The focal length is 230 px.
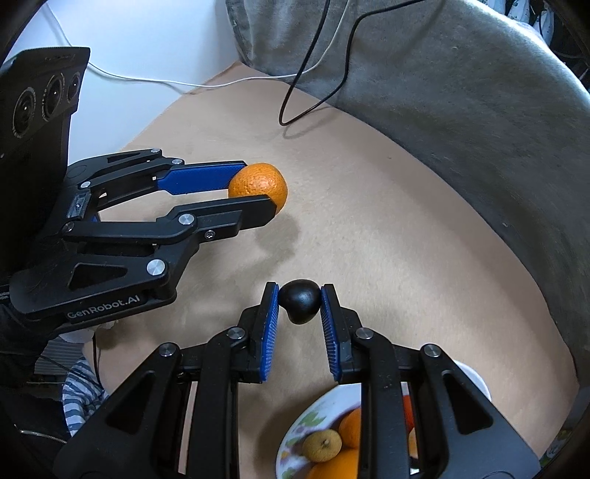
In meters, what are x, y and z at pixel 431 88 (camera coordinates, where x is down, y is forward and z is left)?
(-0.127, 0.144, -0.119)

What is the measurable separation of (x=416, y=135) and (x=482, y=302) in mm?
181

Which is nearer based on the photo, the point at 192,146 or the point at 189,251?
the point at 189,251

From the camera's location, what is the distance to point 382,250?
0.185 meters

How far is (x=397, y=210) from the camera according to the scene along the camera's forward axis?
0.647 ft

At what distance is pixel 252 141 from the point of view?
244 mm

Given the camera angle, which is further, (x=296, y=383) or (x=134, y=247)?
(x=296, y=383)

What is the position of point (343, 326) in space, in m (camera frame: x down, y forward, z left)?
(0.037, 0.084, -0.018)

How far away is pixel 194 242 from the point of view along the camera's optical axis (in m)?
0.090

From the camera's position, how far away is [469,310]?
15.4cm

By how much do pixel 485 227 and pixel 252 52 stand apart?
40.9 cm

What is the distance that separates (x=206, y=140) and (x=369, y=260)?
0.232m

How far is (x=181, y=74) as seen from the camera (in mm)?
268

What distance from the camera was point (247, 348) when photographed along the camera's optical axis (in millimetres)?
74

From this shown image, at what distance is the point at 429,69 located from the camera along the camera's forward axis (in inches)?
5.16

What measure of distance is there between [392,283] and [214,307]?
15.1 centimetres

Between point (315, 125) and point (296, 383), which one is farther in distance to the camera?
point (315, 125)

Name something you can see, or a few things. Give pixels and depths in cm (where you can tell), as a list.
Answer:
- small black round fruit [299,300]: 10.9 cm
- yellowish fruit [322,445]
- patterned plate [295,427]: 11.2 cm
